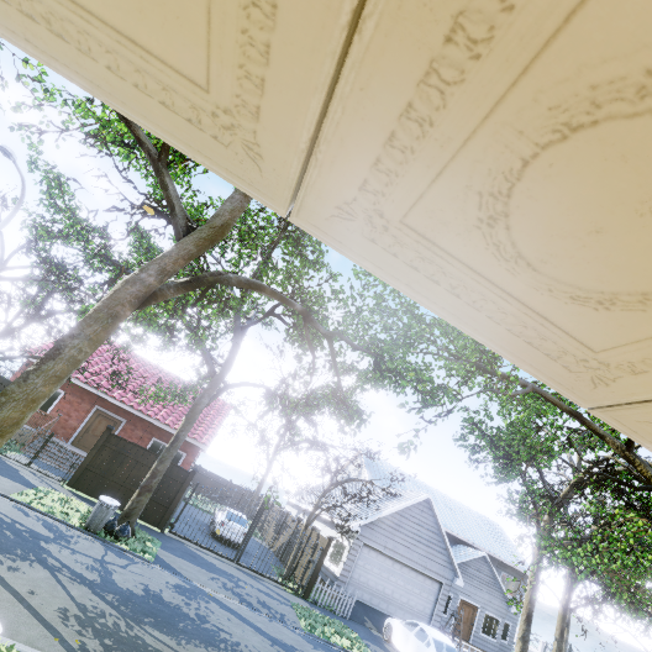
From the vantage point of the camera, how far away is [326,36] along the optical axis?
0.61m

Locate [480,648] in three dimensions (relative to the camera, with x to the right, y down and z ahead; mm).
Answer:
(10073, 20968, 24090)

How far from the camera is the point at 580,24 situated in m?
0.46

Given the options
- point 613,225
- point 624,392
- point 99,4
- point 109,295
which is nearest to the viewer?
point 613,225

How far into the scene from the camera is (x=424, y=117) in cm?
63

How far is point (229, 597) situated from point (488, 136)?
15.0 metres

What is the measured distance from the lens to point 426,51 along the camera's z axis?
0.56 meters

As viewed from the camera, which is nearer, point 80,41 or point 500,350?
point 80,41

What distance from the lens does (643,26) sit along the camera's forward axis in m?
0.43

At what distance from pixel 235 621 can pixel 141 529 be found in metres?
6.27

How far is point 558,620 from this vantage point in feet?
69.9

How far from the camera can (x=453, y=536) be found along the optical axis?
2893cm

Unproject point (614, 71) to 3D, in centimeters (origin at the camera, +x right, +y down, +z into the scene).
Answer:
(35, -30, 47)

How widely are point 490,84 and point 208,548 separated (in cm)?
1888

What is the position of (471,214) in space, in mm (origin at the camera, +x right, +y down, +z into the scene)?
(274, -207, 740)

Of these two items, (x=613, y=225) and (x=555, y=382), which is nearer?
(x=613, y=225)

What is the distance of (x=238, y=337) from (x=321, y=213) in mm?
16629

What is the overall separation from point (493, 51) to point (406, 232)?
0.38m

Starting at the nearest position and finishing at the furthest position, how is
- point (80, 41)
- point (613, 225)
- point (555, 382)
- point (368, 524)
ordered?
point (613, 225), point (80, 41), point (555, 382), point (368, 524)

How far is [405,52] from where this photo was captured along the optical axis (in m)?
0.57

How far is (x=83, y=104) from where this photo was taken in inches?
378

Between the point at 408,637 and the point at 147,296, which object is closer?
the point at 147,296

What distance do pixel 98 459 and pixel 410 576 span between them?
15920 mm
